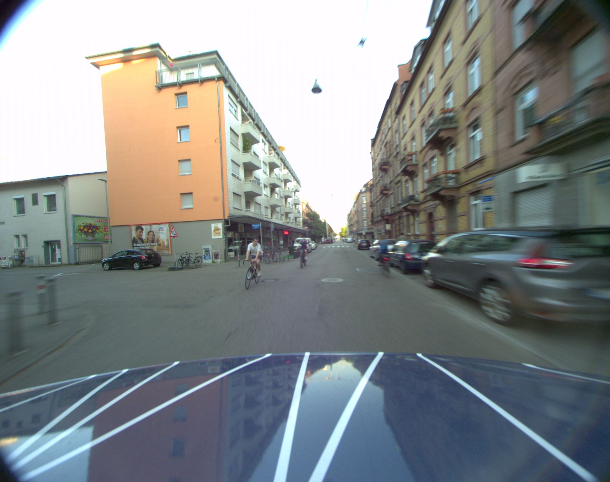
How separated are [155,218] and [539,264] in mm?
22310

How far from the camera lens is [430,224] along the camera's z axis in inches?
700

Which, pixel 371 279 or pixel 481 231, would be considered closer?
pixel 371 279

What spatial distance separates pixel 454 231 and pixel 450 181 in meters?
3.26

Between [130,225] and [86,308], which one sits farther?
[130,225]

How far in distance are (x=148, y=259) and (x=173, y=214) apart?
4547 mm

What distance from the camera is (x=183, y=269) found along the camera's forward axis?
14.5m

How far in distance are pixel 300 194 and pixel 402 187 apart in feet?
101

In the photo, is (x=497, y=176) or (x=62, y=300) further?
(x=497, y=176)

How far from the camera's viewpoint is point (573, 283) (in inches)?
108

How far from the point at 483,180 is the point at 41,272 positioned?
30.9 metres

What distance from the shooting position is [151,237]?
1866 centimetres

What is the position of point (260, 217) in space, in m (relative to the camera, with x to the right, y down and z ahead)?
(-4.42, -2.32, 21.95)

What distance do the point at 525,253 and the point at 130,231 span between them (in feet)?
79.1

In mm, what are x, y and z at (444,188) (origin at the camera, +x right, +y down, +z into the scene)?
(8339, -3104, 12872)

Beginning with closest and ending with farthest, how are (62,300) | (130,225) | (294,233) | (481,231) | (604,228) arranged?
(604,228) < (62,300) < (481,231) < (130,225) < (294,233)

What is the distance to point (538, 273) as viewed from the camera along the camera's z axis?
305 cm

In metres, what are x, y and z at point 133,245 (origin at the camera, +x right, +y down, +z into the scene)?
(-14.70, 0.35, 18.88)

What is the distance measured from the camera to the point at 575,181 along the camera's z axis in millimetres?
6517

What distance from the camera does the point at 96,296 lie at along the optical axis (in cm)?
788

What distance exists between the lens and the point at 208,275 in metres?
11.6

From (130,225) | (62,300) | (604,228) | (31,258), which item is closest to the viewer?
(604,228)

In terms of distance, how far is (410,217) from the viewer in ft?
72.0
